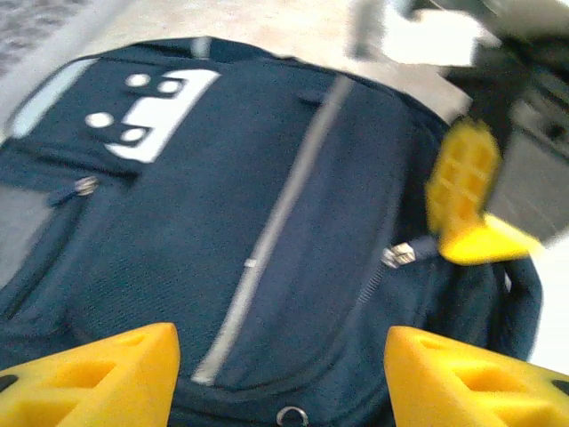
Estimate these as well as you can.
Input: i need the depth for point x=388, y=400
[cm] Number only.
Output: 16.1
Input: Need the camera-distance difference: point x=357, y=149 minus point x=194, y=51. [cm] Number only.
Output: -13.9
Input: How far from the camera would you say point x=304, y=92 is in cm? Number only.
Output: 24.5
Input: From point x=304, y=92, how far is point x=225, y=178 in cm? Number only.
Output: 8.7
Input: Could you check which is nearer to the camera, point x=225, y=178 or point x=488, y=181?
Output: point x=488, y=181
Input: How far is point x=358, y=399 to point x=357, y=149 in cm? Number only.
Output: 13.3
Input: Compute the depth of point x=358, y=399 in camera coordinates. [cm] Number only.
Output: 15.9
